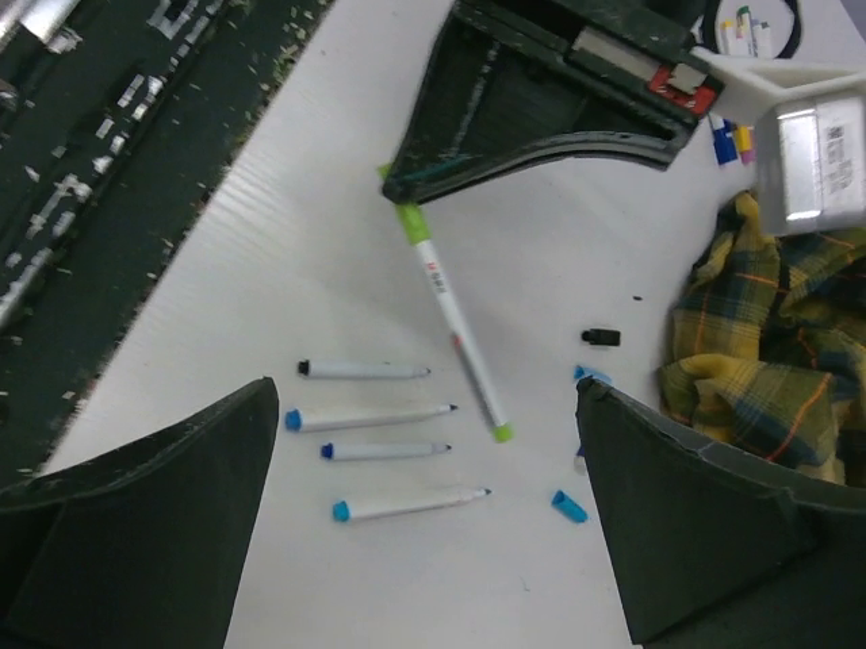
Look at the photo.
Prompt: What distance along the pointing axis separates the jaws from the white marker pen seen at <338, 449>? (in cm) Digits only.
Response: 5.6

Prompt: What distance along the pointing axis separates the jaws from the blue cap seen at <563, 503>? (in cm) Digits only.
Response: 6.1

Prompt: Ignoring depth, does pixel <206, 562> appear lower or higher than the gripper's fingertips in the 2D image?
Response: lower

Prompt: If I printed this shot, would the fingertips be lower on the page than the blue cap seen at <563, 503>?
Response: no

